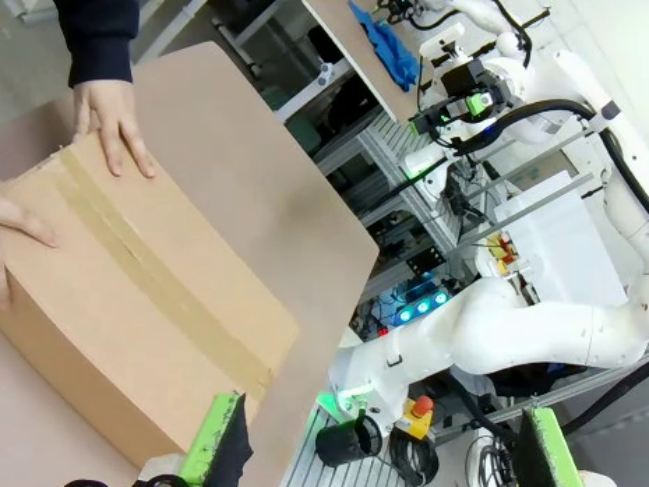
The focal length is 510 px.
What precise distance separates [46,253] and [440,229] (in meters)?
1.665

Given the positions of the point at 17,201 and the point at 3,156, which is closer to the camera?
the point at 17,201

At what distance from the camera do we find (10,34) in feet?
5.081

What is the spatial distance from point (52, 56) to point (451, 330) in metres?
1.750

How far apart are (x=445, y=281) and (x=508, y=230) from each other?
17.48 inches

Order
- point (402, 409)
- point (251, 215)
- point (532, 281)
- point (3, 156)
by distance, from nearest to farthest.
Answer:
point (3, 156)
point (251, 215)
point (402, 409)
point (532, 281)

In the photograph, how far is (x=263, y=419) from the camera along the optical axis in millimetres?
666

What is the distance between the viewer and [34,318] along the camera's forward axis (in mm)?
413

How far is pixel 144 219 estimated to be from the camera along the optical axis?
542 millimetres

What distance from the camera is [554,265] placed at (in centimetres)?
199.9

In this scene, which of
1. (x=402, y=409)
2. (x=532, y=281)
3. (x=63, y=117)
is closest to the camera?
(x=63, y=117)

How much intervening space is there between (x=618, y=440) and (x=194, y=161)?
10.273ft

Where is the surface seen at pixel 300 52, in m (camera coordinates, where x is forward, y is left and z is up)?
(3.289, 0.169, 1.305)

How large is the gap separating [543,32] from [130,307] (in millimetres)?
3209

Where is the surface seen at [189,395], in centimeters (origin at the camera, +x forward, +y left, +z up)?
(47.7, 13.7, -15.0)

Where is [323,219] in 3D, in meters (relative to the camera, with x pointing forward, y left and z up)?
(1.018, 0.003, 0.048)

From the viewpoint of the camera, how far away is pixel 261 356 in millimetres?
580

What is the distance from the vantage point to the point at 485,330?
792 mm

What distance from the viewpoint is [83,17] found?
507 millimetres

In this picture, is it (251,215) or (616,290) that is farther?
(616,290)

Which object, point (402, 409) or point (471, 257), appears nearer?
point (402, 409)

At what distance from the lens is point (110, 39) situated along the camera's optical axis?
53.3 centimetres

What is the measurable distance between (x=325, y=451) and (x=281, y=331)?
413 millimetres
